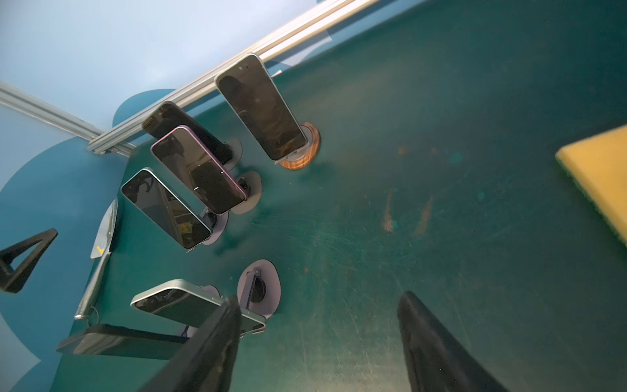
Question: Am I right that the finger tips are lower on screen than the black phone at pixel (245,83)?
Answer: yes

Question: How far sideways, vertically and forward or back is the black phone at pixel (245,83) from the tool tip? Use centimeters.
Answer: left by 9.2; up by 6.4; forward by 26.7

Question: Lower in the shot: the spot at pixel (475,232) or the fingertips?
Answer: the fingertips

